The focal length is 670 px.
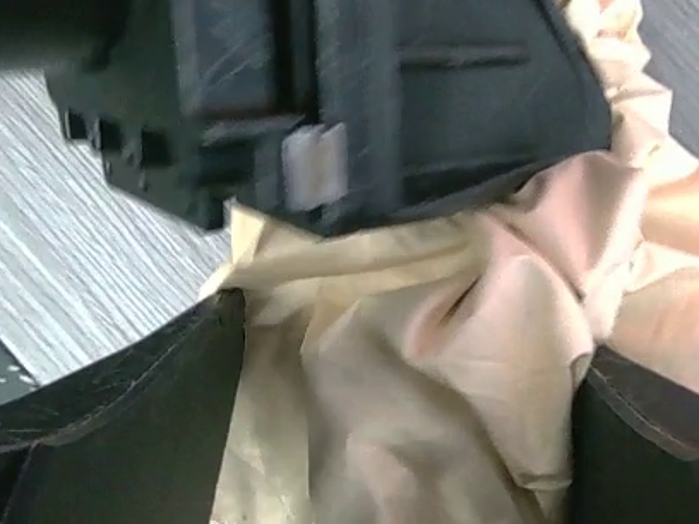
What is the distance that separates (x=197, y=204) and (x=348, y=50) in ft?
0.10

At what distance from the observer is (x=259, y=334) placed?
14.5 cm

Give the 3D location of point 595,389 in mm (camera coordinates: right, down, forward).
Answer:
(36, 18, 96)

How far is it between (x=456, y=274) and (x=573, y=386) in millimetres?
28

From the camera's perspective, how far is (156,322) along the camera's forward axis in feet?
0.71

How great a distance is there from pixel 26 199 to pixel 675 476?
20.8 cm

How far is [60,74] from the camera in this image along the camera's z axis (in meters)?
0.12

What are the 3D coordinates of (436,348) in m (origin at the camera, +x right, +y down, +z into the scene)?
(0.015, 0.015, 0.115)

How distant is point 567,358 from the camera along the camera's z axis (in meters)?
0.11

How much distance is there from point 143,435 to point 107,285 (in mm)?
133

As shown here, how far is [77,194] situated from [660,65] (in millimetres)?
175

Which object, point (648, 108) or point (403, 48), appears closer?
point (403, 48)

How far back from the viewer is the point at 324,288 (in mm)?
135

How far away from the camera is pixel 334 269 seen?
13.3cm

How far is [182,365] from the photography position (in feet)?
0.36

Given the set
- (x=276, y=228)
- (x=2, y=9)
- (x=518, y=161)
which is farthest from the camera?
(x=276, y=228)

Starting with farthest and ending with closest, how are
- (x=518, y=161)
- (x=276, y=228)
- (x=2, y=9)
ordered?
(x=276, y=228), (x=518, y=161), (x=2, y=9)

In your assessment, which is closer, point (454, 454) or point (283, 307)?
point (454, 454)

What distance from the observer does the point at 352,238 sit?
0.426ft

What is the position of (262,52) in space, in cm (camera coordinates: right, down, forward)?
(-1.0, -2.5, 8.0)

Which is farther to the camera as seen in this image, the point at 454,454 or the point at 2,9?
the point at 454,454

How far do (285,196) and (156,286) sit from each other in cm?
14.1

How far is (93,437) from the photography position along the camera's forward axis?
7.9cm
